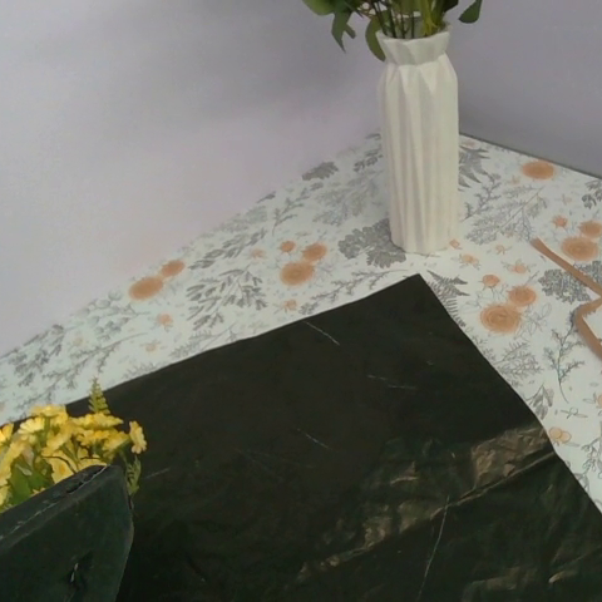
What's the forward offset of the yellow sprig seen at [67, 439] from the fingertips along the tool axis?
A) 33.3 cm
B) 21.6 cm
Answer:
B)
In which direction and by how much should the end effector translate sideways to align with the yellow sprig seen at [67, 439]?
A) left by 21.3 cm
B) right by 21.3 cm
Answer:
A)
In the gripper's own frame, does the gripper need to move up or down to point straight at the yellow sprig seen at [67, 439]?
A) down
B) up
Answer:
A)
